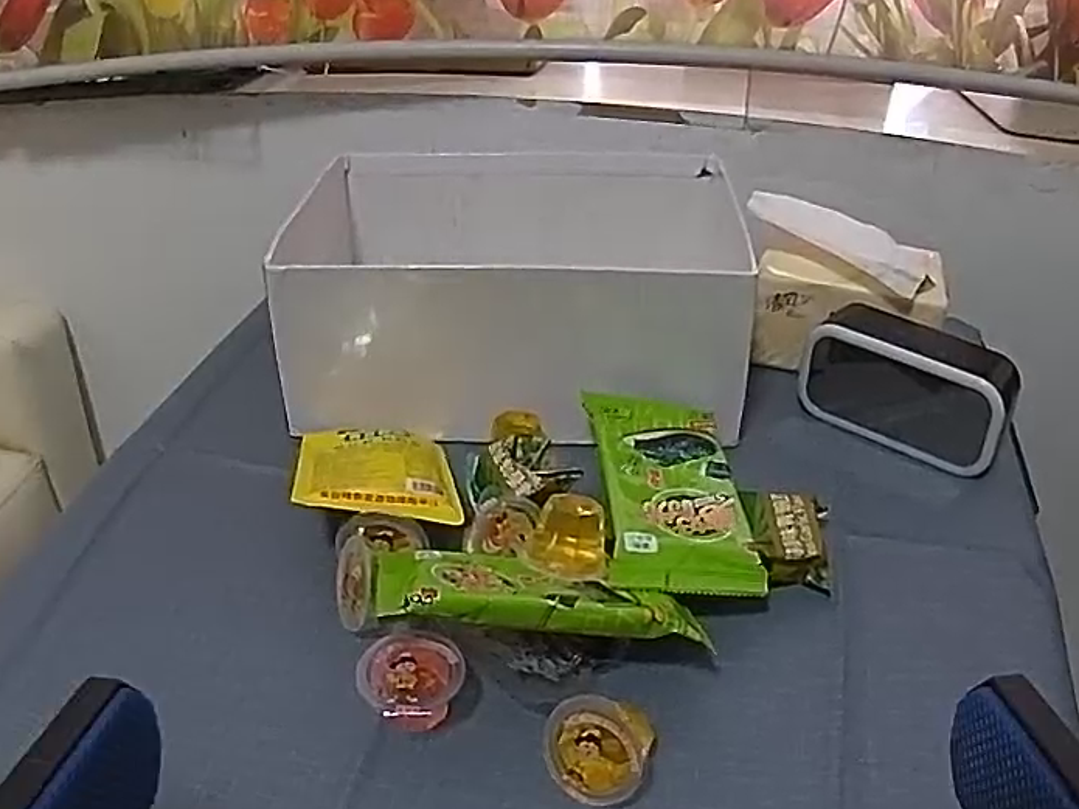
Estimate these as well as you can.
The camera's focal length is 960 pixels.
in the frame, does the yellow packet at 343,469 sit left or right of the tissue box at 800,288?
left

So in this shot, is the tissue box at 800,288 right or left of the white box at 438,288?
right

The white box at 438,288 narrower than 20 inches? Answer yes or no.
yes

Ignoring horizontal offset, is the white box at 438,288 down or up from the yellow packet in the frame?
up

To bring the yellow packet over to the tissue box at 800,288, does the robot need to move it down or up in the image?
up

